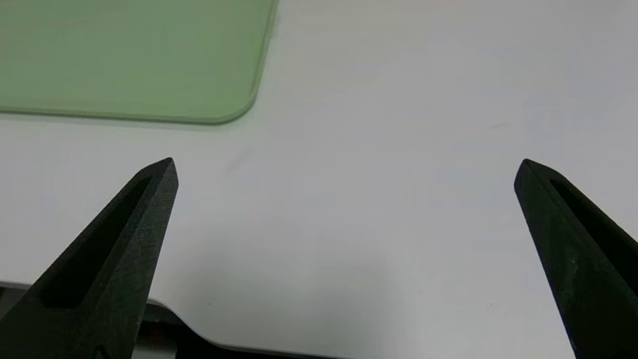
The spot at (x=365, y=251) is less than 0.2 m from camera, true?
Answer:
nope
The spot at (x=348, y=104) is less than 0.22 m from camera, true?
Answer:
nope
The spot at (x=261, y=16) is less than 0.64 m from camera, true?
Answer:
yep
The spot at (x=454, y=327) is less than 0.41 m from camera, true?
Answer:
yep
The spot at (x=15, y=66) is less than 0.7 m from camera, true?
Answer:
yep
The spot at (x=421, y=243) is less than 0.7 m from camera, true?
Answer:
yep
